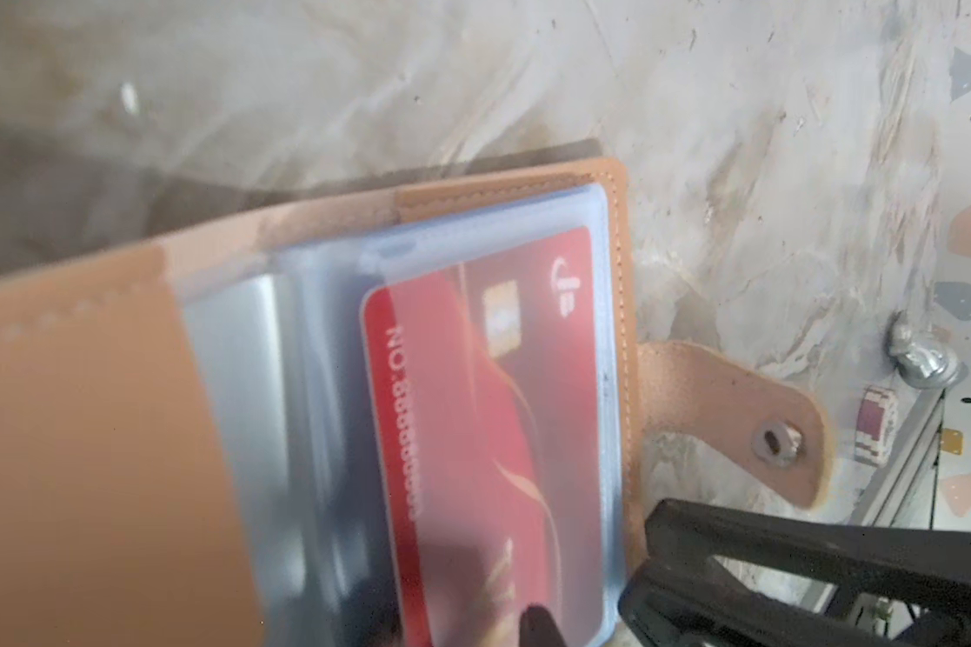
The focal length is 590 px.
Determine how far the end effector tips are from the red VIP credit card.
Roughly 0.047 m.
what's the side-to-side gap from the fingers to the white logo
0.018 m to the right.
how far forward along the tool axis is the white logo relative to the finger tips
Roughly 0.034 m.
